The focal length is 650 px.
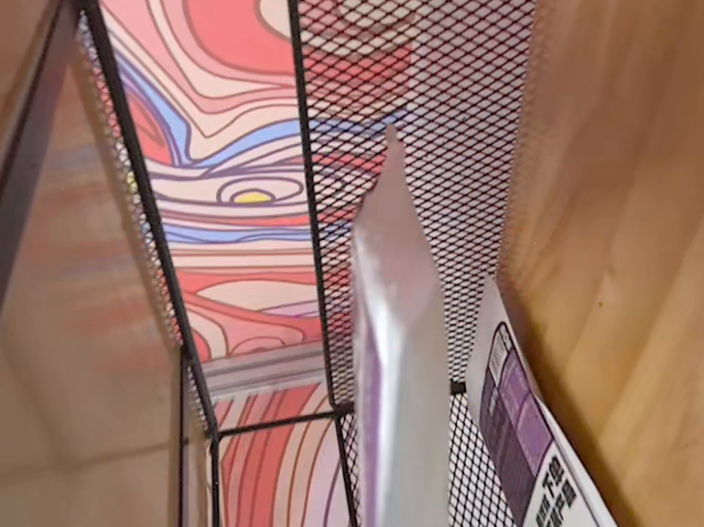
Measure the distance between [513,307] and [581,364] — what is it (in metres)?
0.06

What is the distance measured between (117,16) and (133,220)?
0.27 m

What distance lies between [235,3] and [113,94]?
0.26 m

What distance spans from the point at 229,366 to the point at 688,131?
0.71 m

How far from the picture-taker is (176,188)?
0.58 meters

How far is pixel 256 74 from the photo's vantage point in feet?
1.63

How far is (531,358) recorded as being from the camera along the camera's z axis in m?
0.28

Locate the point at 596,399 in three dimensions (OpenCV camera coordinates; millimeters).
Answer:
(86, 44, 222)

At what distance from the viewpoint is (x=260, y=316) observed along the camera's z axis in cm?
74.7

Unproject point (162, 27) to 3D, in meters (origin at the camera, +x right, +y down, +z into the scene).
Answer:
(-0.130, -0.154, 0.460)

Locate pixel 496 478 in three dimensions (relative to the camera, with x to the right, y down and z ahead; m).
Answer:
(0.075, 0.102, 0.330)

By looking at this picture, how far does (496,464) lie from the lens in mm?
311

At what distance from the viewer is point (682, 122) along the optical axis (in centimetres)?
15.3

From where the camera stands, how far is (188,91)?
0.50 metres

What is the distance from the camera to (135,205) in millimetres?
243

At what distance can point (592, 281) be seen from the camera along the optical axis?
21.0 centimetres
